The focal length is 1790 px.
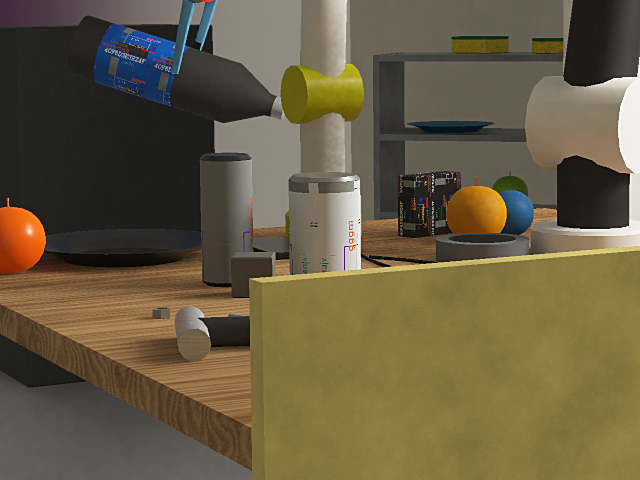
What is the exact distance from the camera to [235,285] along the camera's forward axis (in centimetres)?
175.3

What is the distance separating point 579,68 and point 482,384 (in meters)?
0.821

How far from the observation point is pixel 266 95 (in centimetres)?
250.1

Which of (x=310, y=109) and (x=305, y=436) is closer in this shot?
(x=305, y=436)

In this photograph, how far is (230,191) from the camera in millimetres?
1807

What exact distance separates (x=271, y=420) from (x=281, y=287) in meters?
0.087

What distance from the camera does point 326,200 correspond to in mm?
1817

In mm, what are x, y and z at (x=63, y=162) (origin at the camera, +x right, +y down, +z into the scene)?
(-654, -198, 4557)

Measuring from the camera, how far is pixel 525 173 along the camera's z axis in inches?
236.06

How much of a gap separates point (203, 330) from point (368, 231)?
841mm

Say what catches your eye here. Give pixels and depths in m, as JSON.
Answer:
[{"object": "bottle", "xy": [154, 79], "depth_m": 2.494}, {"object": "can", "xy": [224, 213], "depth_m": 1.810}]

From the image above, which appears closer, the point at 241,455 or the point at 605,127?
the point at 241,455

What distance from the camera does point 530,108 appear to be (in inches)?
78.65

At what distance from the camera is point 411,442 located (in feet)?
3.982

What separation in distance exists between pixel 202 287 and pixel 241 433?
2.008 feet

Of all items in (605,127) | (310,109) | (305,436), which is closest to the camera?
(305,436)

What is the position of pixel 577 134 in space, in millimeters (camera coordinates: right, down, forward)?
(283, -116, 1963)

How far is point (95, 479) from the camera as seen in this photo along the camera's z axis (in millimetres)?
3681
